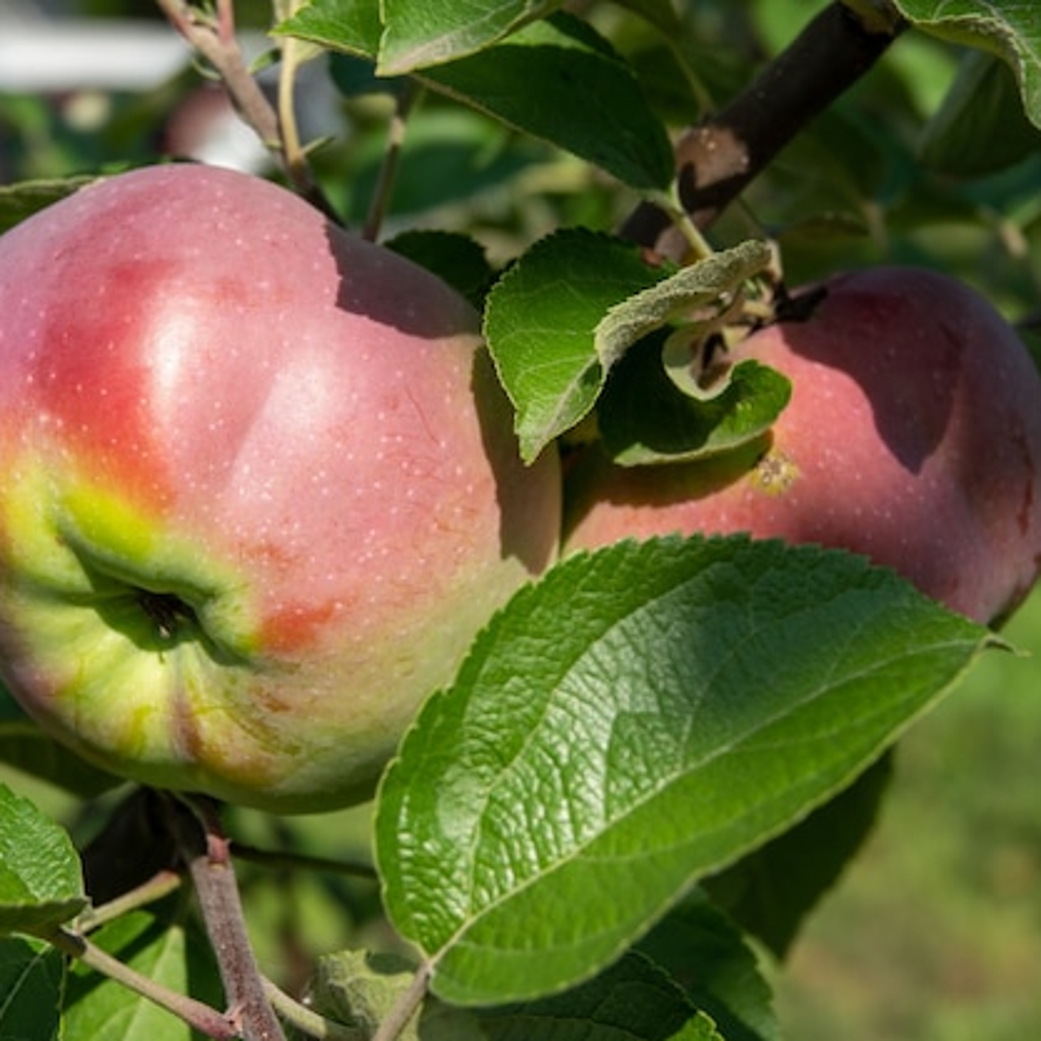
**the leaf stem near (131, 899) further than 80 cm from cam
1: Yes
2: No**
2

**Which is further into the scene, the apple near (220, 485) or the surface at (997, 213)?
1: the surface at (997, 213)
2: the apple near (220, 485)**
1

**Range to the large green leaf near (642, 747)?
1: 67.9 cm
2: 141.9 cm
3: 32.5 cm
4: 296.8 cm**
3

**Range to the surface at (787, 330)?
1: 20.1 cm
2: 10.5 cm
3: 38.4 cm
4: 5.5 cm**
3

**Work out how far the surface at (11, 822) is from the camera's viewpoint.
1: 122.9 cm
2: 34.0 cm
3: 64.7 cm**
2

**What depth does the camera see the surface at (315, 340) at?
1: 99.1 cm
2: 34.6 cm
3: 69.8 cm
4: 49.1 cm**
2

